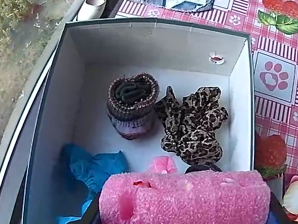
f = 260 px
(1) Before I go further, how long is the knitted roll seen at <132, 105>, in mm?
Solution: ~75 millimeters
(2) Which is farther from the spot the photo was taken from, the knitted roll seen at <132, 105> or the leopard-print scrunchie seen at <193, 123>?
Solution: the leopard-print scrunchie
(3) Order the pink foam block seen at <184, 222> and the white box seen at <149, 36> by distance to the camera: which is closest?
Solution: the pink foam block
